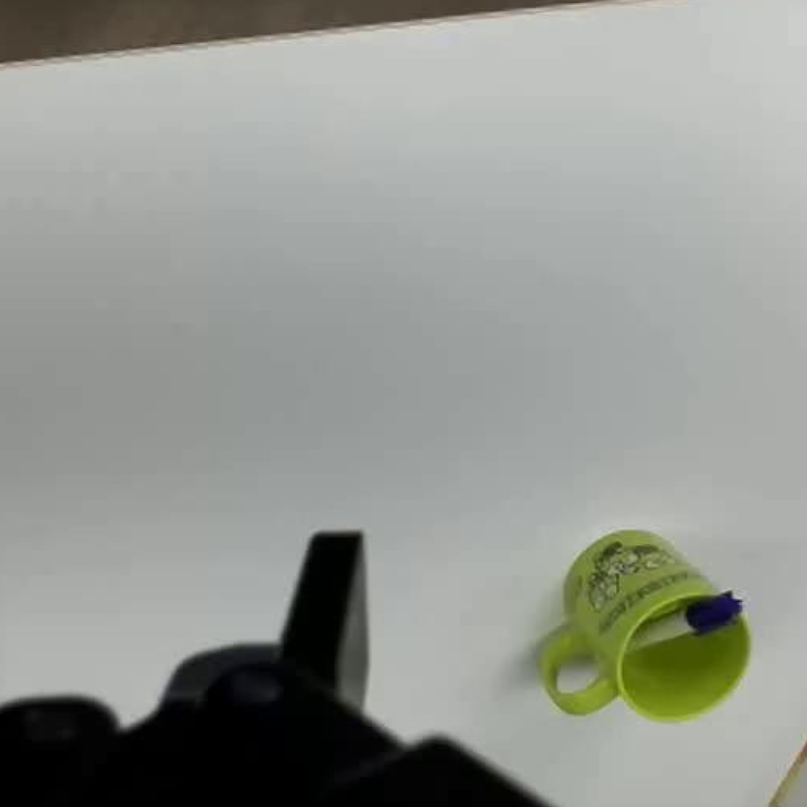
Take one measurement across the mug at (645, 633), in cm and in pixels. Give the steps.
Actual size ≈ 11.8 cm
Opposite edges: (562, 607), (744, 666)
Size in the image = sqrt((744 - 562)^2 + (666 - 607)^2) = 191 px
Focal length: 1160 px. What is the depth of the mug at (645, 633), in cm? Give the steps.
Distance from the camera = focal length * actual size / size in the image = 1160 * 11.8 / 191 = 71.7 cm
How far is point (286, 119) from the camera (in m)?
0.608
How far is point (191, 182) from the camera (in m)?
0.606
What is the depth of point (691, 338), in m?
0.717
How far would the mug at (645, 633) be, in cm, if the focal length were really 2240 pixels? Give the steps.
Distance from the camera = focal length * actual size / size in the image = 2240 * 11.8 / 191 = 138.4 cm
